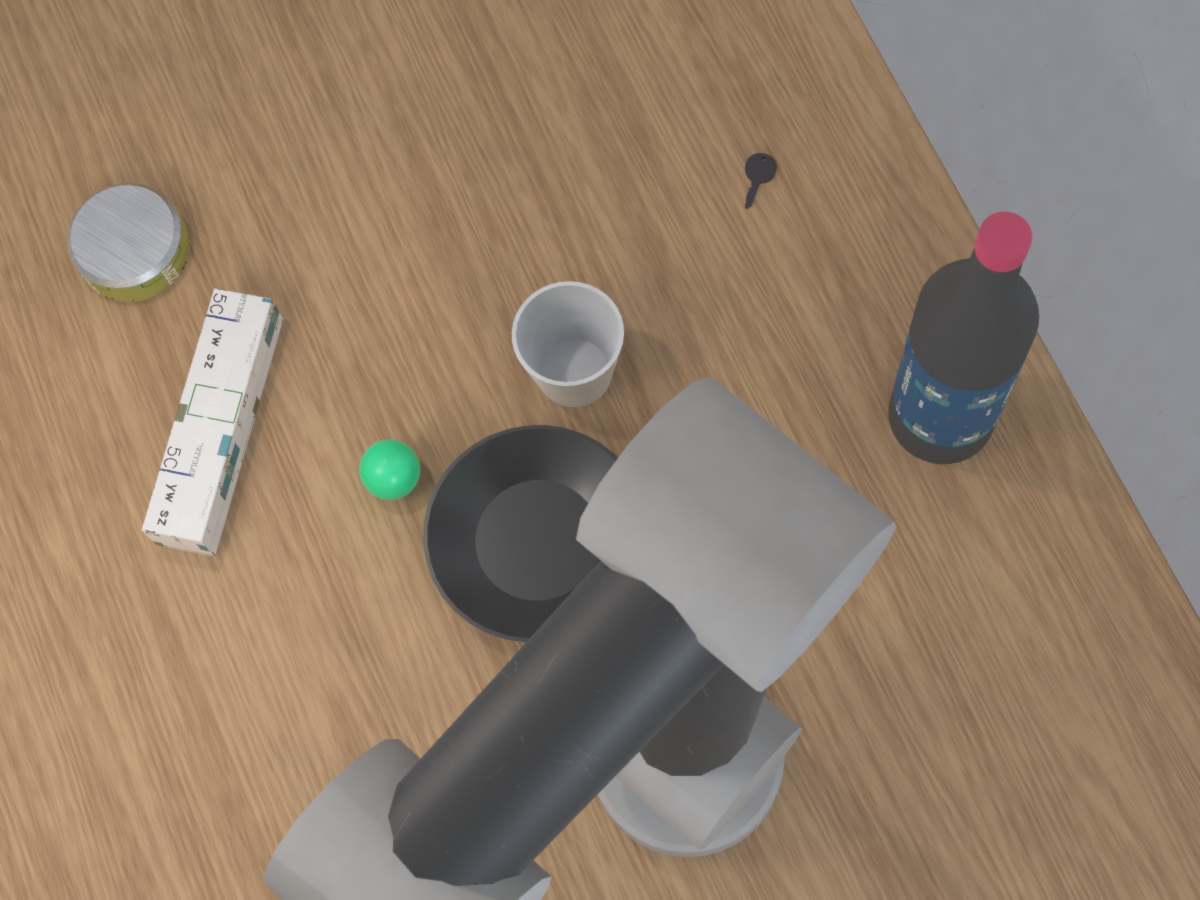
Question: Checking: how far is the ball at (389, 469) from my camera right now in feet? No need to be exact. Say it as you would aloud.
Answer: Four feet.

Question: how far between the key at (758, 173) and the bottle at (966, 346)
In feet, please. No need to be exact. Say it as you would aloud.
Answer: One foot.

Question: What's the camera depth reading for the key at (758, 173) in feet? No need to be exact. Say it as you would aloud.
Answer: Five feet.

